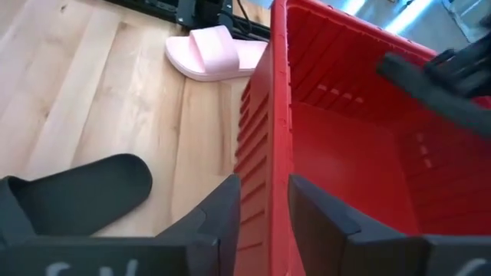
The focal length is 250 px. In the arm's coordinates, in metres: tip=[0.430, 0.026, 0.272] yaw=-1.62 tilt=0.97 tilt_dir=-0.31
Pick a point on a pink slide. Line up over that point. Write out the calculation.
Pink slide: at (212, 57)
Where the gripper would land: (178, 257)
Error right in the picture ≈ 0.007 m
Error up in the picture ≈ 0.334 m
Picture right, in the arm's axes = (cos(yaw), sin(yaw)) = (cos(-1.62), sin(-1.62)) = (-0.049, -0.999)
Picture up, in the arm's axes = (-sin(yaw), cos(yaw)) = (0.999, -0.049)
Move = error right · picture right + error up · picture up = 0.007 · (-0.049, -0.999) + 0.334 · (0.999, -0.049) = (0.333, -0.023) m
Target = tip + move = (0.430, 0.026) + (0.333, -0.023) = (0.763, 0.003) m
Length of the move = √(0.333² + (-0.023)²) = 0.334 m
Lined up to begin with (within 0.02 m)? 0.334 ≥ 0.02, so no
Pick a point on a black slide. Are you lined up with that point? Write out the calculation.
Black slide: at (65, 204)
Where the gripper would land: (178, 257)
Error right in the picture ≈ -0.144 m
Error up in the picture ≈ 0.048 m
Picture right, in the arm's axes = (cos(yaw), sin(yaw)) = (cos(-1.62), sin(-1.62)) = (-0.049, -0.999)
Picture up, in the arm's axes = (-sin(yaw), cos(yaw)) = (0.999, -0.049)
Move = error right · picture right + error up · picture up = -0.144 · (-0.049, -0.999) + 0.048 · (0.999, -0.049) = (0.055, 0.142) m
Target = tip + move = (0.430, 0.026) + (0.055, 0.142) = (0.485, 0.168) m
Length of the move = √(0.055² + 0.142²) = 0.152 m
Lined up (within 0.02 m)? 0.152 ≥ 0.02, so no
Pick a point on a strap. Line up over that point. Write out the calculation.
Strap: at (210, 39)
Where the gripper would land: (178, 257)
Error right in the picture ≈ -0.001 m
Error up in the picture ≈ 0.369 m
Picture right, in the arm's axes = (cos(yaw), sin(yaw)) = (cos(-1.62), sin(-1.62)) = (-0.049, -0.999)
Picture up, in the arm's axes = (-sin(yaw), cos(yaw)) = (0.999, -0.049)
Move = error right · picture right + error up · picture up = -0.001 · (-0.049, -0.999) + 0.369 · (0.999, -0.049) = (0.369, -0.017) m
Target = tip + move = (0.430, 0.026) + (0.369, -0.017) = (0.799, 0.009) m
Length of the move = √(0.369² + (-0.017)²) = 0.369 m
Lined up to begin with (within 0.02 m)? 0.369 ≥ 0.02, so no
